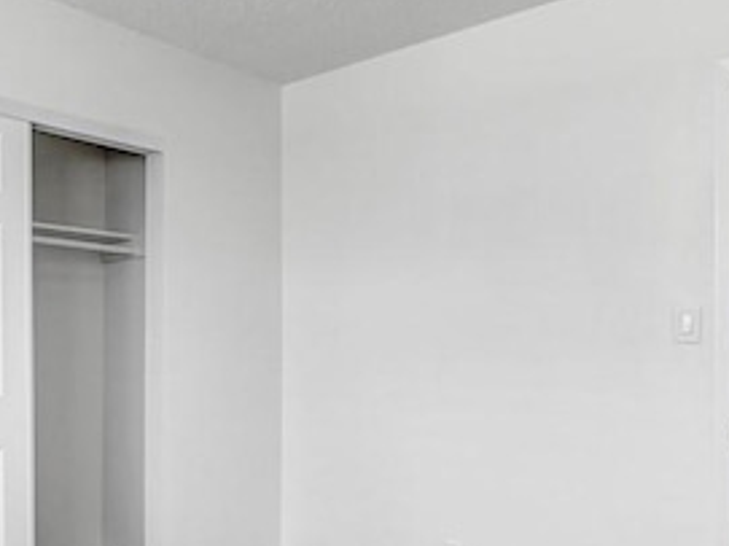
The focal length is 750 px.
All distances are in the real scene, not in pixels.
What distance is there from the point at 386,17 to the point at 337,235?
101 cm

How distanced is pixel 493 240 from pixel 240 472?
5.28 ft

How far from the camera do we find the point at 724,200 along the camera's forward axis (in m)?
2.61

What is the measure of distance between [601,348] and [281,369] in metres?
1.61

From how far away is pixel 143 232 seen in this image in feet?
11.4

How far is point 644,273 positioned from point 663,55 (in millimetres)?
760

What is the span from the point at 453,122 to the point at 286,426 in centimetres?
168

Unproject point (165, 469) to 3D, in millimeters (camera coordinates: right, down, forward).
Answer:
(-883, 870, 3177)

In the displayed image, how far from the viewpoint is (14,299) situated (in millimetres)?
2648

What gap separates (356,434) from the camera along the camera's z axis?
350cm

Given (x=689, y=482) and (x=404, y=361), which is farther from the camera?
(x=404, y=361)

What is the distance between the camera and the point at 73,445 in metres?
3.68

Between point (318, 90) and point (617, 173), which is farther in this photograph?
point (318, 90)

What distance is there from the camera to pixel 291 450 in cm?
372

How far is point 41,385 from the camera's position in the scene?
356cm

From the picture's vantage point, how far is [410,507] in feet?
10.9

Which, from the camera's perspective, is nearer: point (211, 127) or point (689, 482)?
point (689, 482)

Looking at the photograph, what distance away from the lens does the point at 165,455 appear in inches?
125

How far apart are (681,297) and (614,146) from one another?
0.60 m

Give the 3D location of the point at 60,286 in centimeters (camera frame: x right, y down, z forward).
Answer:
(-155, 7, 366)

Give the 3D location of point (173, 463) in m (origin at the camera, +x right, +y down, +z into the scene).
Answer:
(-0.85, 0.85, 3.20)
